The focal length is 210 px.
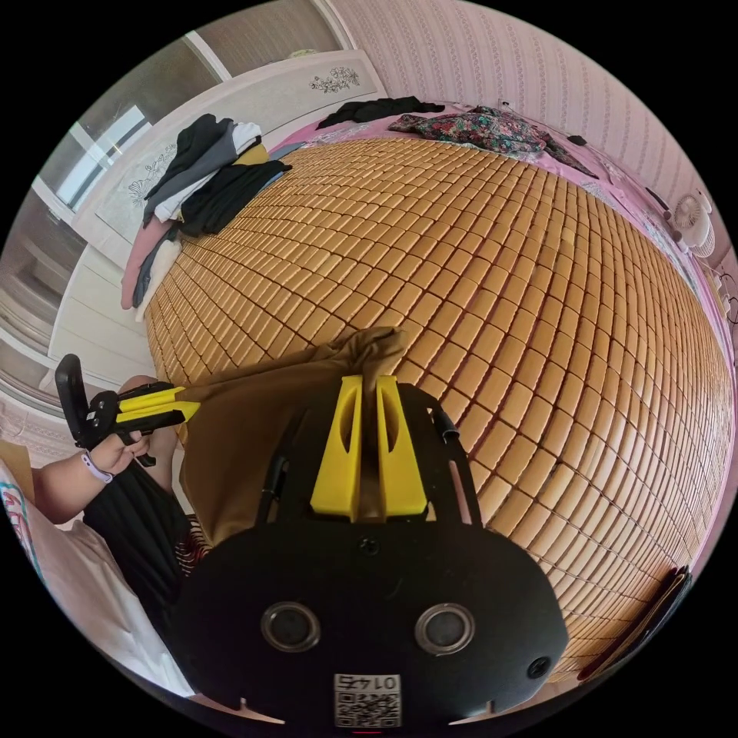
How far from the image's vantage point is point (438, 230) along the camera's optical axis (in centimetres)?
25.2

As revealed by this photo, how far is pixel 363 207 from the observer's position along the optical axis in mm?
303

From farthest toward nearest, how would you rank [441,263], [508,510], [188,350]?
[188,350] > [441,263] > [508,510]

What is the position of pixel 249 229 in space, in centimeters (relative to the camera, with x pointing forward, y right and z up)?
(38.8, -28.1, 33.7)

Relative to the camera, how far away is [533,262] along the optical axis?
0.208 metres

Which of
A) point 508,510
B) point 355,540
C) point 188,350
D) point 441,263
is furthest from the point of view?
point 188,350

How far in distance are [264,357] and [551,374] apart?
1.062ft

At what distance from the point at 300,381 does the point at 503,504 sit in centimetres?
23.0

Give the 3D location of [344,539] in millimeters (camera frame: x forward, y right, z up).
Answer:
(45, -7, -41)

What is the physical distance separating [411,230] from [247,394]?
307 mm

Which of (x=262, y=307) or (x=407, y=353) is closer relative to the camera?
(x=407, y=353)

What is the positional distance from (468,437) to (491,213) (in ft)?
1.066

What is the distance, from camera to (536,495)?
0.143 metres

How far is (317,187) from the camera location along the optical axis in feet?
1.204

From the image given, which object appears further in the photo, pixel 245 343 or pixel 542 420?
pixel 245 343

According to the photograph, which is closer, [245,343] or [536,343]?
[536,343]

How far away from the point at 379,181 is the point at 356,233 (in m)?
0.182

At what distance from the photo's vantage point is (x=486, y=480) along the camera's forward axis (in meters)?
0.161

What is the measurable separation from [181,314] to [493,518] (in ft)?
2.075

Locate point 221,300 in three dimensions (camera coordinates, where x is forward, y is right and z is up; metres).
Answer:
(0.317, -0.266, 0.131)

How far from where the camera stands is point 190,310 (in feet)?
1.149

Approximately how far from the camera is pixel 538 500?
0.463 feet

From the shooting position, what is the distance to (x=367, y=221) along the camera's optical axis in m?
0.285
